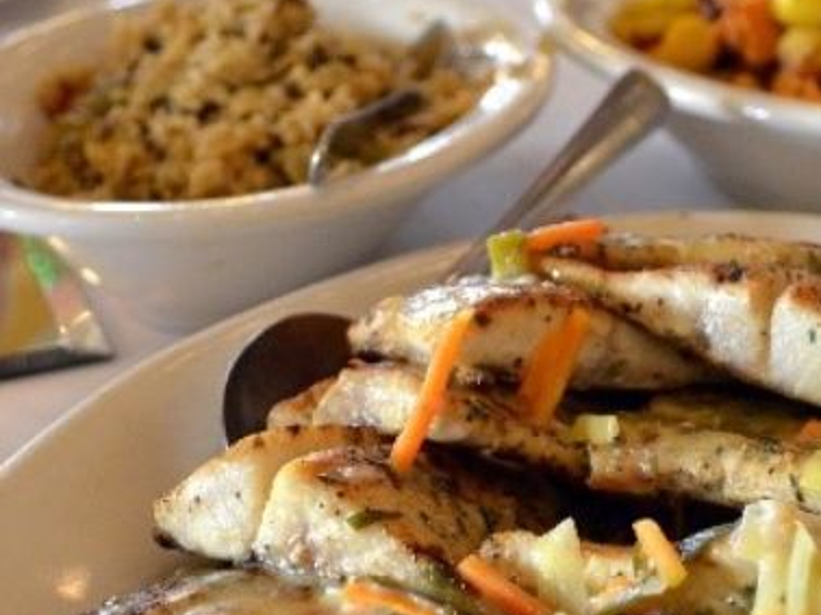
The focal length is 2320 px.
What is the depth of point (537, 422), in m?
0.622
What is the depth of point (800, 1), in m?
0.862
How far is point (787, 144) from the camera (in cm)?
79.0
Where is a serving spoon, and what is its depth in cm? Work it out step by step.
Position in the image: (326, 331)
Edges: (222, 413), (665, 96)
Apparent size = √((665 − 222)² + (413 − 96)²) = 545 px
Actual size ≈ 16.5 cm
Depth = focal length × actual size / apparent size = 2320 × 16.5 / 545 = 70.2 cm
